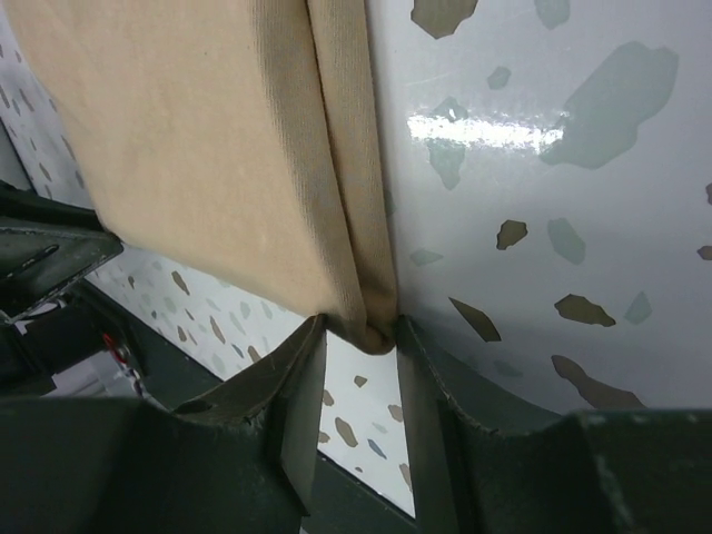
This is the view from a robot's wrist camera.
**Tell me the distance from the camera to pixel x=374, y=206.**
127 mm, roughly.

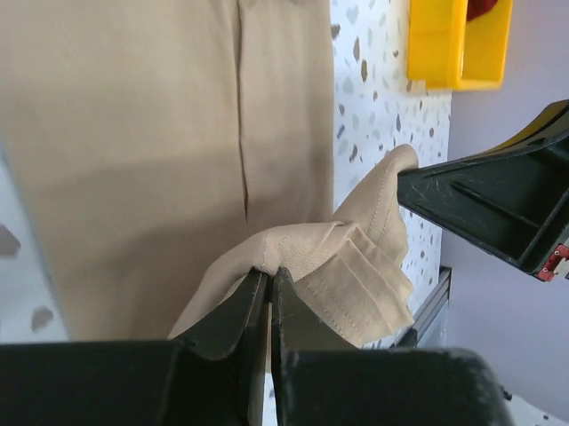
**Tell me the distance from the camera to pixel x=256, y=102.**
236 mm, roughly.

